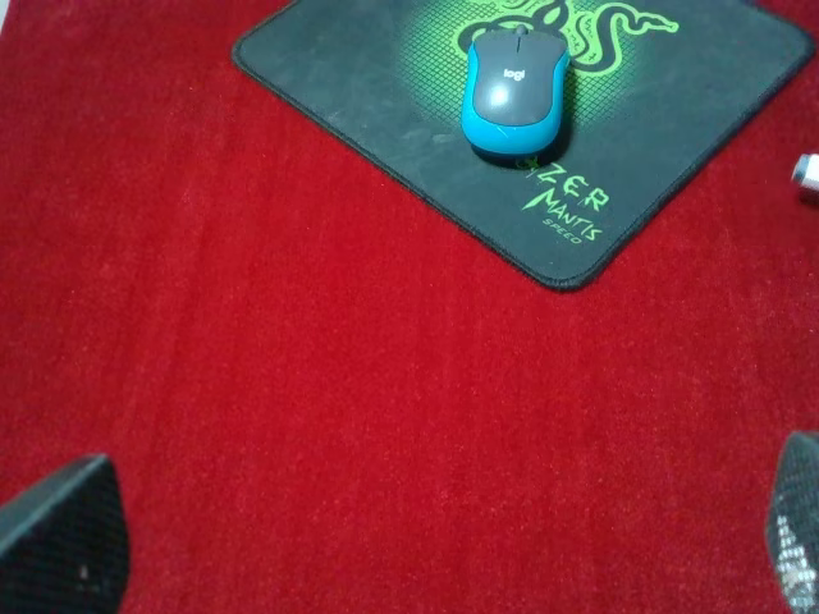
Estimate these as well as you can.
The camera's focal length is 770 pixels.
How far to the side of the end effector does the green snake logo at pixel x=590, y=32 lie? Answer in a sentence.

The arm's lateral step to align the jaws with the green snake logo at pixel x=590, y=32 is 4.2 in to the right.

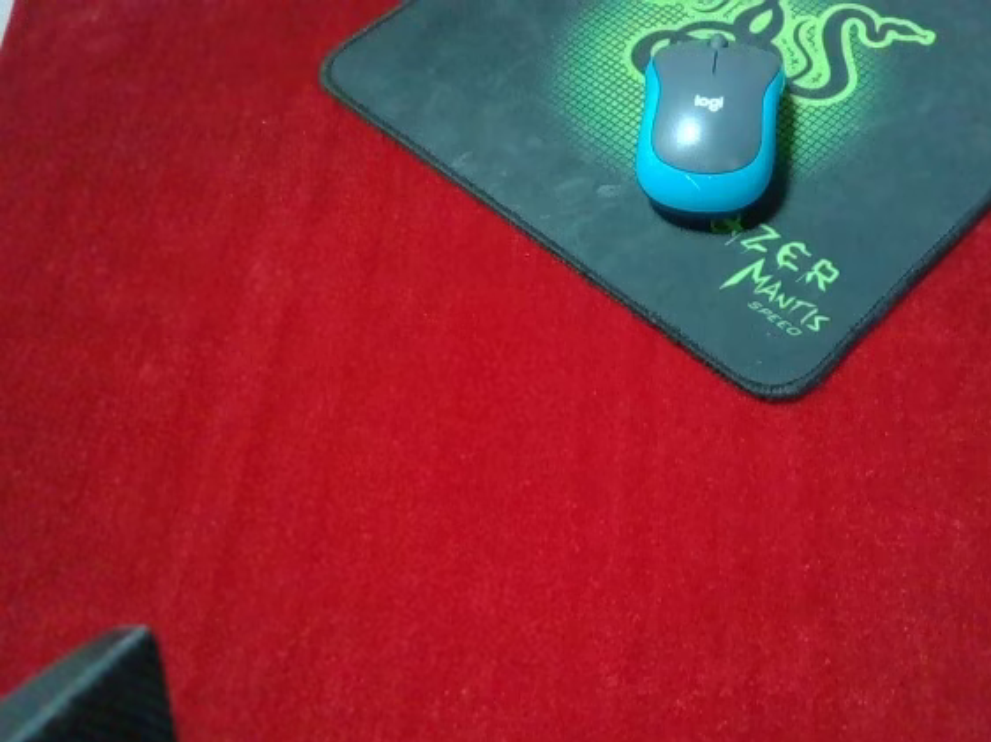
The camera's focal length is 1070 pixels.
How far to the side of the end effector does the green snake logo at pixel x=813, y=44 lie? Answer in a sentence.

The arm's lateral step to align the jaws with the green snake logo at pixel x=813, y=44 is 4.2 in to the right.

